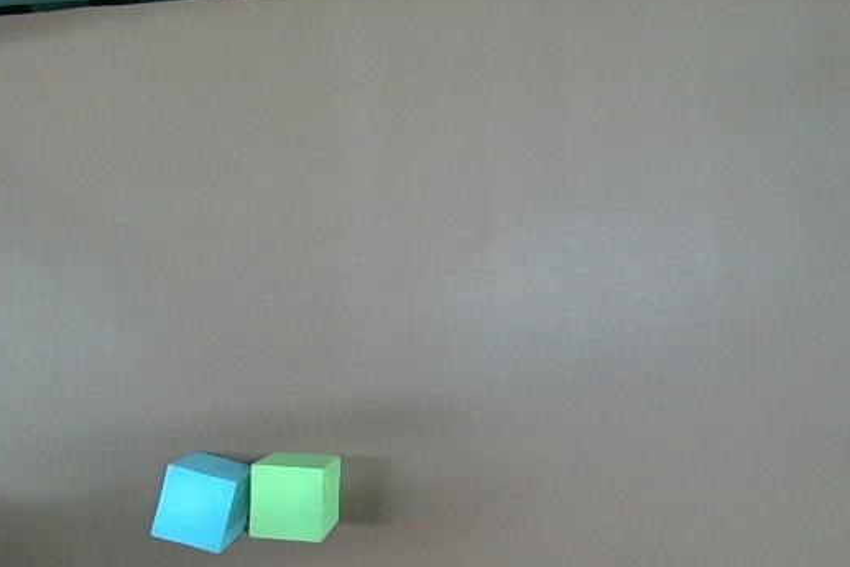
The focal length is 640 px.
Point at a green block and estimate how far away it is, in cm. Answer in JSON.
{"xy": [295, 487], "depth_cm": 51.1}
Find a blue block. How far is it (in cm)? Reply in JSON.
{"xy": [203, 507], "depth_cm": 51.5}
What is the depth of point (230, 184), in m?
0.562
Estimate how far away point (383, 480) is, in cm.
57.3
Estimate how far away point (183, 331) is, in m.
0.569
